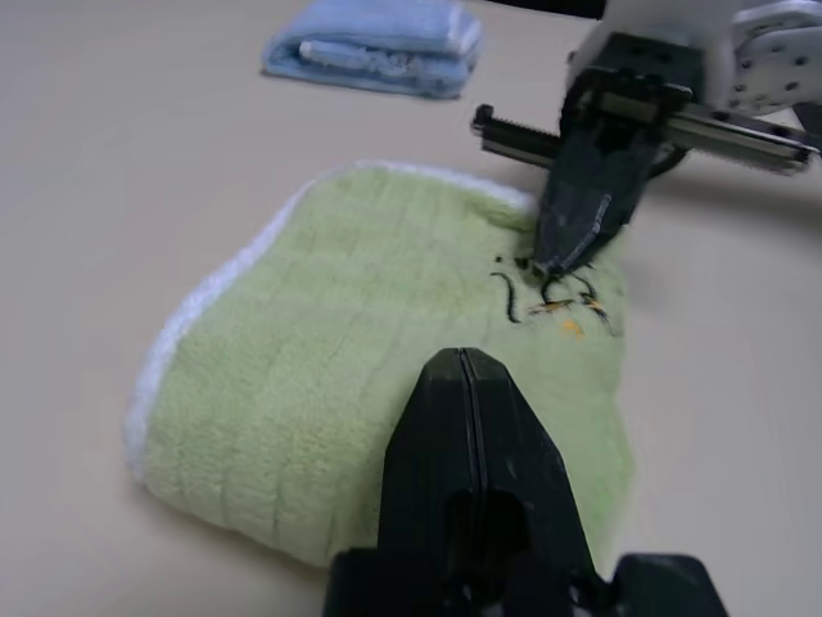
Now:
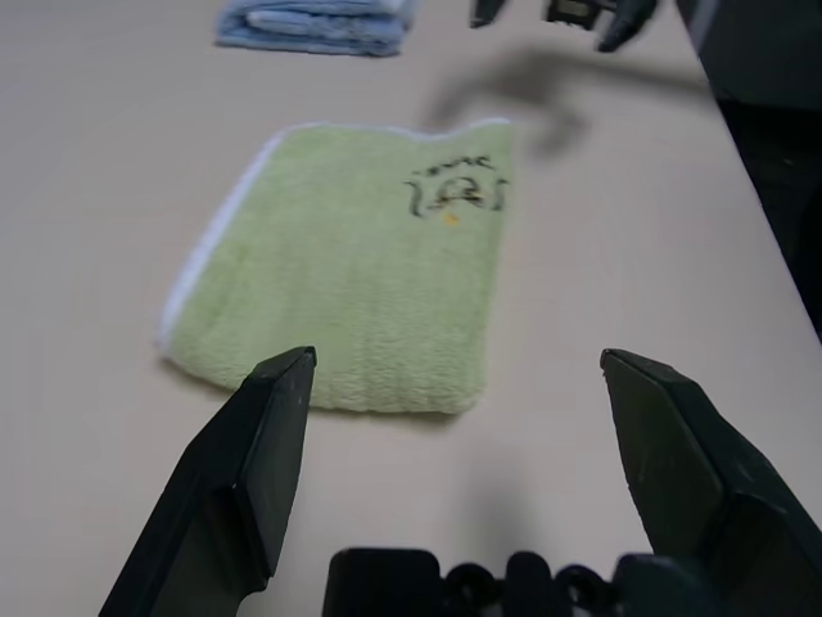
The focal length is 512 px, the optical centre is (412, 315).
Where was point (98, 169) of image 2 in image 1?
[110, 208]
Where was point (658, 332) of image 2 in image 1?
[801, 496]
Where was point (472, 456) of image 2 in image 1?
out of view
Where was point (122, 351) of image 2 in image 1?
[92, 464]
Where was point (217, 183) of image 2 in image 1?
[244, 236]
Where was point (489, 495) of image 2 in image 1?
out of view
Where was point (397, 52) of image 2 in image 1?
[459, 95]
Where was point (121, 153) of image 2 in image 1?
[139, 191]
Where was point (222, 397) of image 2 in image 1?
[212, 553]
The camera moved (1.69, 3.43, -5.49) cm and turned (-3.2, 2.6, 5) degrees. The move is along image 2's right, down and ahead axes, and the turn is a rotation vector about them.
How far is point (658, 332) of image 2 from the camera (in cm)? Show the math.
Match in image 1: (801, 496)
Lens distortion: small
Corrected for the turn = (801, 496) rotated by (3.2, -2.6, -5) degrees = (772, 427)
Shift in x = 772 - 658 = 114 px
Pixels from centre = 772 - 412 = 360 px
Depth = (focal length * move right - pixels from centre * move ahead) / shift = (512 * 1.69 - 360 * (-5.49)) / 114 = (865.28 - (-1976.4)) / 114 = 2841.68 / 114 = 24.9 cm
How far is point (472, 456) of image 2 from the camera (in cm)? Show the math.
Match in image 1: out of view, so can't triangulate
Depth ≈ 19.9 cm
